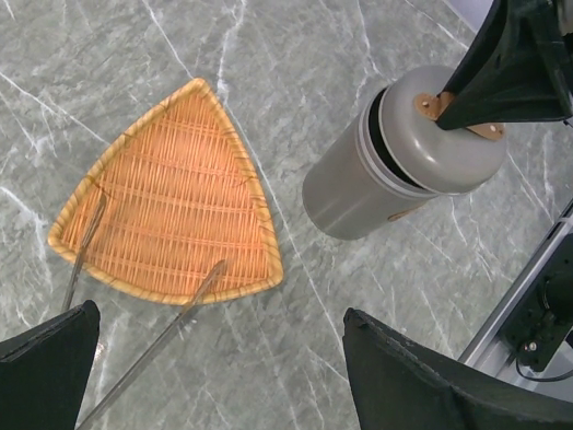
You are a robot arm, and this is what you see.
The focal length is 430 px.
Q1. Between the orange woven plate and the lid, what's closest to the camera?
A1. lid

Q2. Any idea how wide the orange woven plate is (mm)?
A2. 199

